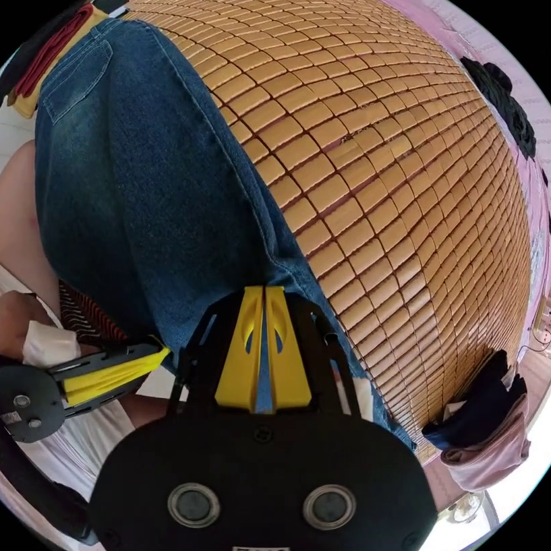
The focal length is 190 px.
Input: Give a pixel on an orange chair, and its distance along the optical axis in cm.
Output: I can't find the orange chair in this picture.
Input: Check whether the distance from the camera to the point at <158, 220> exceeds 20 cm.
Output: no
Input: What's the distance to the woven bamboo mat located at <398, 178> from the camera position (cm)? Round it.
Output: 20 cm
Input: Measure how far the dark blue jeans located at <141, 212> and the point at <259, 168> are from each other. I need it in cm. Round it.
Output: 12 cm
